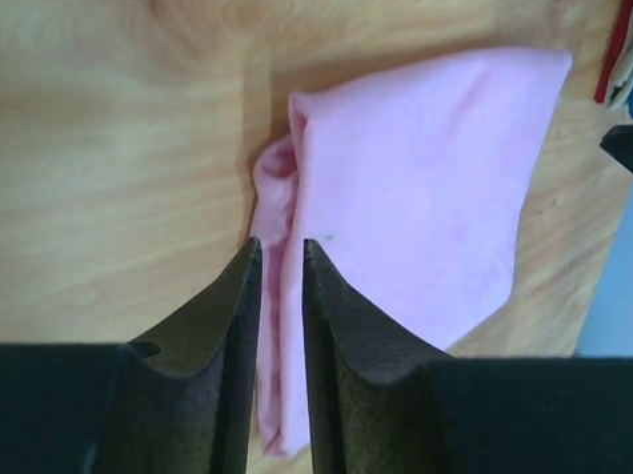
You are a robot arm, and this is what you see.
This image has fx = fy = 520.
The fingertips would draw level with the pink fabric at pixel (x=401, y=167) after a forward move of 4 inches.
Compared with the jaws, the pink fabric is off to the right.
